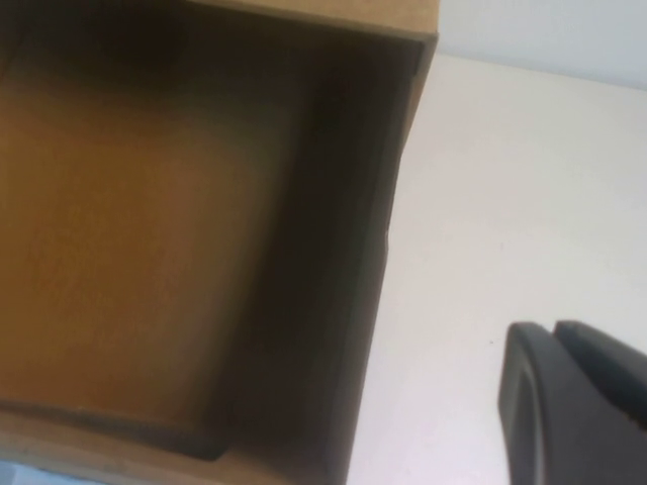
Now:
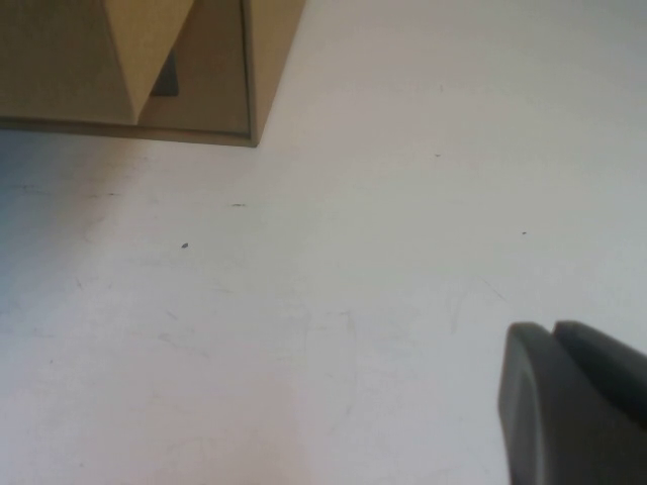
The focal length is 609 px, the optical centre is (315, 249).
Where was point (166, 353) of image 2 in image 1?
out of view
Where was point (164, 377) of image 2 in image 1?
out of view
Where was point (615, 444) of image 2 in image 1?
on the gripper
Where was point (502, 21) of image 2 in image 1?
[574, 150]
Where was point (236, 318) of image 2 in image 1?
out of view
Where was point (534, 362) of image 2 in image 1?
on the gripper
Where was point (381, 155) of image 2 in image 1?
[455, 343]
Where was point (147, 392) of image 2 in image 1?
out of view
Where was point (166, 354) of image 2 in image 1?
out of view
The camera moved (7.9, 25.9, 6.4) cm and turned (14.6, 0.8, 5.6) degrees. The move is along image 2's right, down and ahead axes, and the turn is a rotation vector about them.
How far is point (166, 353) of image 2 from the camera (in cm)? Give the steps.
Match in image 1: out of view, so can't triangulate
Depth by eye ≈ 28.4 cm
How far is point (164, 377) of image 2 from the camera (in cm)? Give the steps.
Match in image 1: out of view, so can't triangulate
Depth by eye ≈ 27.3 cm
